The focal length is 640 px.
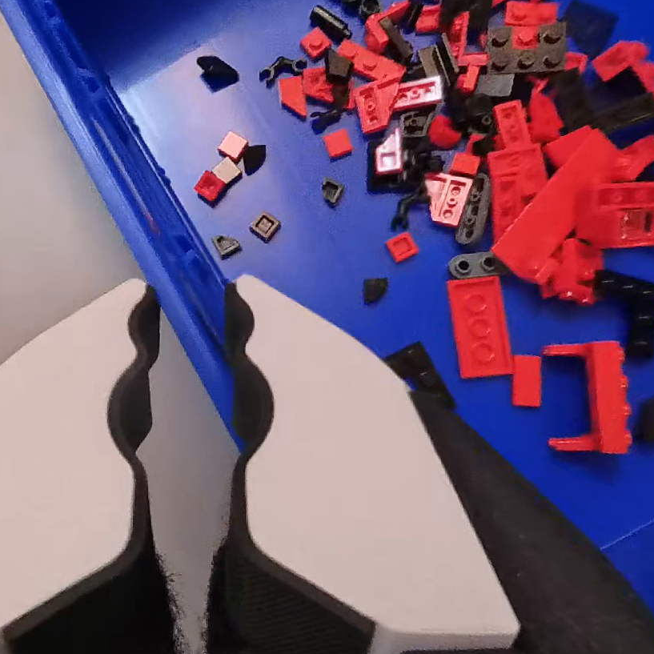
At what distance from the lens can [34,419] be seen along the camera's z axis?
0.084m

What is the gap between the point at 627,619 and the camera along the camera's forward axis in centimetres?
7.3

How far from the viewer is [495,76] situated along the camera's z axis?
0.751 feet

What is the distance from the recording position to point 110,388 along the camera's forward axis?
0.299 feet

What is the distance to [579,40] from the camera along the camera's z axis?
0.238 metres

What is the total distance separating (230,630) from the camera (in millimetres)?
200
